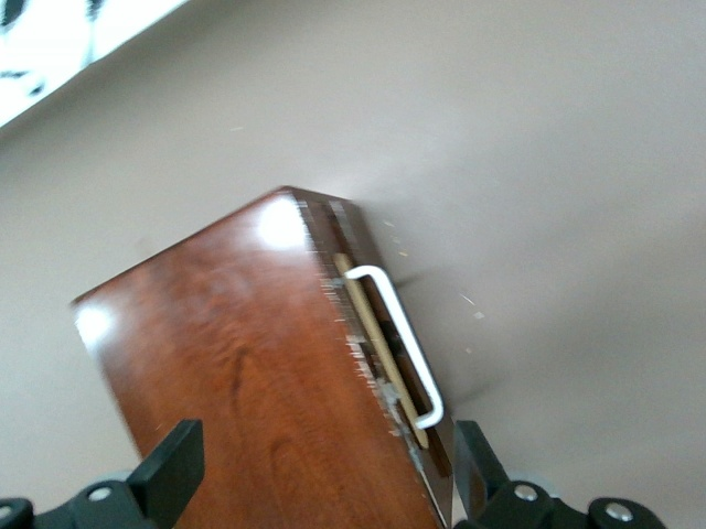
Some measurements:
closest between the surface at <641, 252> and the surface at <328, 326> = surface at <328, 326>
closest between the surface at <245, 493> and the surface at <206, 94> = surface at <245, 493>
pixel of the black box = Not in frame.
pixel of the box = <244, 376>
